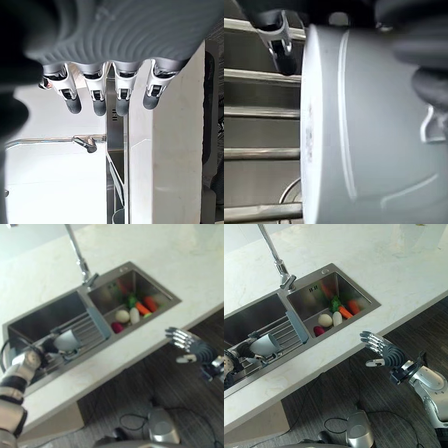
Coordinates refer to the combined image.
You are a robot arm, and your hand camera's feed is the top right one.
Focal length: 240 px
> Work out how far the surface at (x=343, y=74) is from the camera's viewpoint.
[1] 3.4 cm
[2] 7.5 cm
[2] 7.5 cm
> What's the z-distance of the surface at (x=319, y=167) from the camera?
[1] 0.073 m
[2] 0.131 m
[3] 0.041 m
[1] 0.073 m
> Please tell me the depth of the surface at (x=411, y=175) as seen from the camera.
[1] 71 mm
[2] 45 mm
[1] 71 mm
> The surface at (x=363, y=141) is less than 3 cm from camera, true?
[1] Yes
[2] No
[2] No
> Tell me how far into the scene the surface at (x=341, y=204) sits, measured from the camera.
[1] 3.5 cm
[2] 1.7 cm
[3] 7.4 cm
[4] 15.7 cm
[3] 7.4 cm
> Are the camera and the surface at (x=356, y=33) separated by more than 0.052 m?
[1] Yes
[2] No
[1] Yes
